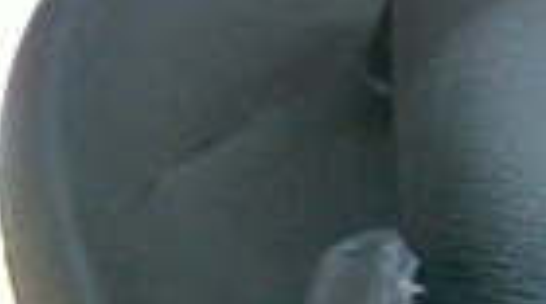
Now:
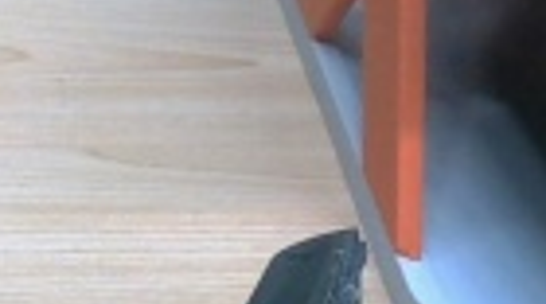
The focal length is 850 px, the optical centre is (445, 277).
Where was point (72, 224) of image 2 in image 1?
out of view
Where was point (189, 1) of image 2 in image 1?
out of view
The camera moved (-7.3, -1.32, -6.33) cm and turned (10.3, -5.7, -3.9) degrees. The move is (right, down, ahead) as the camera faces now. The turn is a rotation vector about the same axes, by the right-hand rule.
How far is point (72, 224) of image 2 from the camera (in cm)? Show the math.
Same point in image 1: out of view, so can't triangulate
Depth by eye ≈ 22.2 cm
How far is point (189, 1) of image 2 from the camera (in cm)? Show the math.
Same point in image 1: out of view, so can't triangulate
Depth by eye ≈ 31.8 cm
